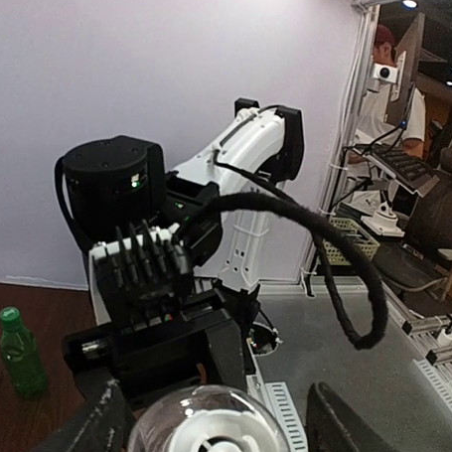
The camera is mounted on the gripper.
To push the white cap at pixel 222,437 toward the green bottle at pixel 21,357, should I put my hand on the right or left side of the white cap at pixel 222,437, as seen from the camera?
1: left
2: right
2
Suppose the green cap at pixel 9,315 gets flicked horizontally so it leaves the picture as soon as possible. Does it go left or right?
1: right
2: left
2
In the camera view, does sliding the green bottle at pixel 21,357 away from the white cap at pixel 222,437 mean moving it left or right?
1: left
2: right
1
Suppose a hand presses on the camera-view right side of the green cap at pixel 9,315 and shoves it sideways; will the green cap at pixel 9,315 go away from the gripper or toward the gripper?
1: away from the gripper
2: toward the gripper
1
